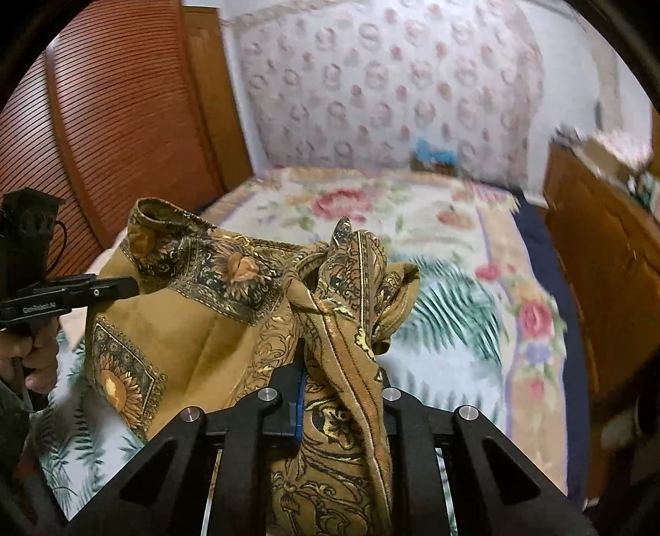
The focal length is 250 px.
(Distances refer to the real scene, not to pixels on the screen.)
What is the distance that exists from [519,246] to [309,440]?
0.841m

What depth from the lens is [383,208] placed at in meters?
0.867

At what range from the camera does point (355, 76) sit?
1.308m

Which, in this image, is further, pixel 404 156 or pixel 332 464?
pixel 404 156

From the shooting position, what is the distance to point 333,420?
0.236 ft

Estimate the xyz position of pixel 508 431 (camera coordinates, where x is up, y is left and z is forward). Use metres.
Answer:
(-0.254, -0.300, 0.295)

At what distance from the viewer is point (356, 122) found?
155.2 centimetres

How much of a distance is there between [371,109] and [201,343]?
1.820m

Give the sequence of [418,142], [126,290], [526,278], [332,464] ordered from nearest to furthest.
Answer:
[332,464], [126,290], [526,278], [418,142]

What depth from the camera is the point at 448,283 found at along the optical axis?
0.808 feet

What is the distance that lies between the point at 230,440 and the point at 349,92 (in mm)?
1908

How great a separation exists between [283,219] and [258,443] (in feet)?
2.941

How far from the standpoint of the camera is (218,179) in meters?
1.158

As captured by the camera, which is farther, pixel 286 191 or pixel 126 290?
pixel 286 191

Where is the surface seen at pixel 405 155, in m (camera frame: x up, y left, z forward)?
(0.879, -0.528, 1.595)

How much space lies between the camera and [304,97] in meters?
1.521

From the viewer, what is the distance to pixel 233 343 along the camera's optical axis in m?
0.147
